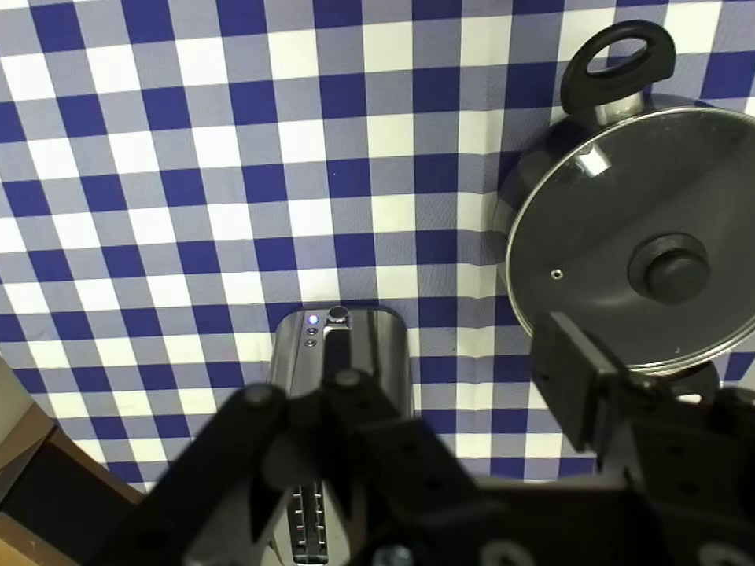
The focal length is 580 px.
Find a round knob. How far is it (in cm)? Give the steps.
Position in the image: (678, 273)
Edges: (677, 250), (677, 303)
Apparent size = 303 - 250 = 53 px
True size ≈ 4.1 cm
Depth = focal length * true size / apparent size = 580 * 4.1 / 53 = 44.9 cm
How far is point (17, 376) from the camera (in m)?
0.736
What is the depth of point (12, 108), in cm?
56.7
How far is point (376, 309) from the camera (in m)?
0.626
